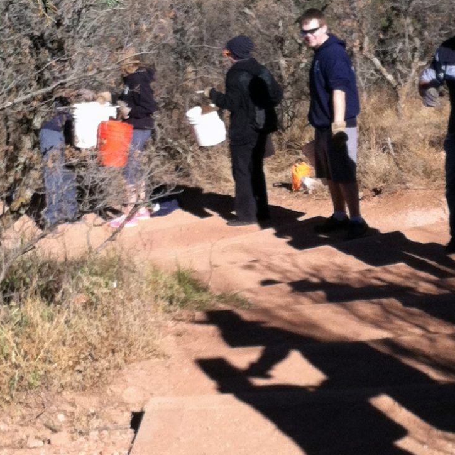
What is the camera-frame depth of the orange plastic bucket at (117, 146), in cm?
957.8
